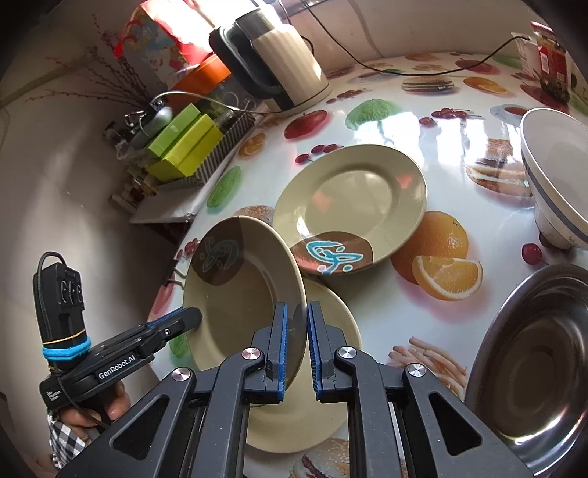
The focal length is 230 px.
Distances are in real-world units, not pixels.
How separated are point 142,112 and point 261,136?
0.351 meters

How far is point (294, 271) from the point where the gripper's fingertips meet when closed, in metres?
0.024

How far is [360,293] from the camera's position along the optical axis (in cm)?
16.2

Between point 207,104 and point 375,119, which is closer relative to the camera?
point 375,119

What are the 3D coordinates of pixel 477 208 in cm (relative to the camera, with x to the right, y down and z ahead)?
(14.9, -3.3, 13.5)

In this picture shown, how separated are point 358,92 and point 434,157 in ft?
0.775

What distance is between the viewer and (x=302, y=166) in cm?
28.0

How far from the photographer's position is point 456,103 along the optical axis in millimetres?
193

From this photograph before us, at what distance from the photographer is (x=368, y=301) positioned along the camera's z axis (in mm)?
156

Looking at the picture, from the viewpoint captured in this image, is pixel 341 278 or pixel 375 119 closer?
pixel 341 278

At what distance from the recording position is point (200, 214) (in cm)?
37.1

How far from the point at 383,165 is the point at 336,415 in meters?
0.209

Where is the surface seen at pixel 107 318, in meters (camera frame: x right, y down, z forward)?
(-0.903, 0.334, 0.777)

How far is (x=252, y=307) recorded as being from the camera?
15.8 cm

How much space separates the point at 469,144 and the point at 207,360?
0.331m

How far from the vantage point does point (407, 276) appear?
0.486ft

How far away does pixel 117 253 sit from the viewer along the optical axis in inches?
32.41

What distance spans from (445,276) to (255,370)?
136mm

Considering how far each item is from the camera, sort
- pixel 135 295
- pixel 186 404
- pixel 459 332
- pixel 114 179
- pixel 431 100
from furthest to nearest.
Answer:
pixel 135 295 > pixel 114 179 > pixel 431 100 > pixel 459 332 > pixel 186 404

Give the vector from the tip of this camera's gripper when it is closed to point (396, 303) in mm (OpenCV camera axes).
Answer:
(71, 1, 14)

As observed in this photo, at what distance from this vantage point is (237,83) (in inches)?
19.42

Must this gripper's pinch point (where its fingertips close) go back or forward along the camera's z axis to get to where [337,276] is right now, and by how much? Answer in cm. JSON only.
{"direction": "forward", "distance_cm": 4.9}

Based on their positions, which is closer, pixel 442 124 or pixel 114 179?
pixel 442 124

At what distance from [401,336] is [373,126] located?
9.85 inches

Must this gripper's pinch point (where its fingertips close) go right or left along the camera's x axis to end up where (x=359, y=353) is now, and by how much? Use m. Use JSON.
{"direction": "right", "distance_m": 0.024}

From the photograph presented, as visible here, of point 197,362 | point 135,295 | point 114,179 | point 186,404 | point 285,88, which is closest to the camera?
point 186,404

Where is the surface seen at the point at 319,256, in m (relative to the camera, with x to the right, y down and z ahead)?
(0.020, 0.006, 0.178)
